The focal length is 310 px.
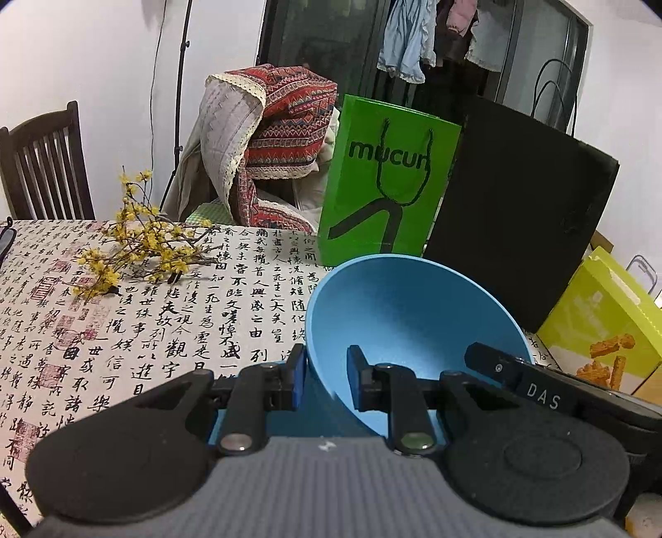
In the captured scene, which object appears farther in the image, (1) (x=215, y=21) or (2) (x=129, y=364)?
(1) (x=215, y=21)

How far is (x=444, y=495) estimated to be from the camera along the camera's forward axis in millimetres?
43

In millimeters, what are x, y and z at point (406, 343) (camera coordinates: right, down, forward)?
(62, 54, 239)

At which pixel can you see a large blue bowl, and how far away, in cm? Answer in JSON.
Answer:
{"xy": [413, 315], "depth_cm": 23.9}

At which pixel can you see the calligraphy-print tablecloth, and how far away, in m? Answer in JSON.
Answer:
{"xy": [124, 331], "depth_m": 0.335}

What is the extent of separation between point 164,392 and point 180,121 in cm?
175.3

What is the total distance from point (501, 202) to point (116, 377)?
0.58 metres

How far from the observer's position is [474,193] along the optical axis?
0.44 meters

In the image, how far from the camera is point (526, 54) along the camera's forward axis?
4.938 feet

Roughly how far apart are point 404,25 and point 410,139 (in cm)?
235.2

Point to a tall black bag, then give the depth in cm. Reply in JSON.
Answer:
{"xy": [517, 207], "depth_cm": 41.2}

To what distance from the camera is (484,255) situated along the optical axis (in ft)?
1.57

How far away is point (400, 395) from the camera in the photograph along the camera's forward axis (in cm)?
8.3

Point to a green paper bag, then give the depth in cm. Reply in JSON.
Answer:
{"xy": [389, 186], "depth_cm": 45.6}

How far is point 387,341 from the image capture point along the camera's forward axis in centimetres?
23.8

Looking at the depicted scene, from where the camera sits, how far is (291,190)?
1167mm

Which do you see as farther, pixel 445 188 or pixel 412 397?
pixel 445 188

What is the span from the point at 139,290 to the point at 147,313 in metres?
0.05

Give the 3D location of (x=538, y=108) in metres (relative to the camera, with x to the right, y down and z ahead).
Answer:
(1.670, -1.333, 1.779)

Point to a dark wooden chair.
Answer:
[41,165]

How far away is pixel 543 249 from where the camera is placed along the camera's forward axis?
1.350 feet

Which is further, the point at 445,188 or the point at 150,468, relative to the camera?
the point at 445,188
